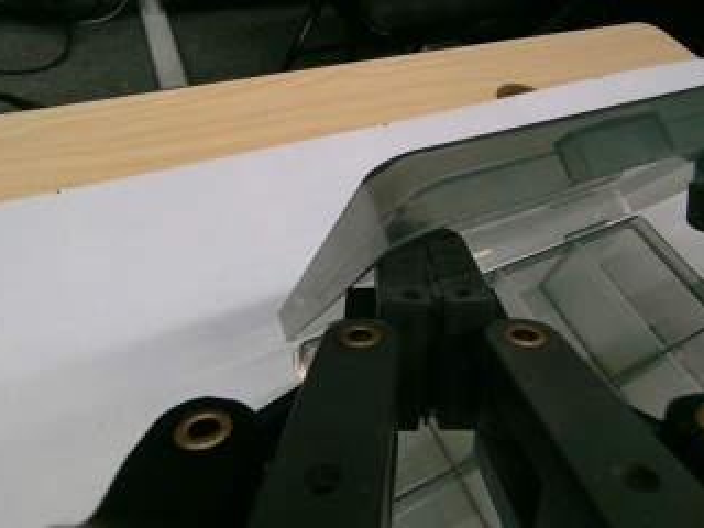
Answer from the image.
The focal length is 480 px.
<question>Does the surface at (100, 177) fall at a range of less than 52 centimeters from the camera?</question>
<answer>yep</answer>
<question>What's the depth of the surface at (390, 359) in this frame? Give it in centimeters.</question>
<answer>6.9</answer>
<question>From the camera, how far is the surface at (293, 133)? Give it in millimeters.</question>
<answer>342</answer>
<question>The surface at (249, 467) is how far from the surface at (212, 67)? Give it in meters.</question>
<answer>1.457</answer>
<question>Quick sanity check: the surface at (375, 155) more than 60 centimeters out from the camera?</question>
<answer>nope</answer>
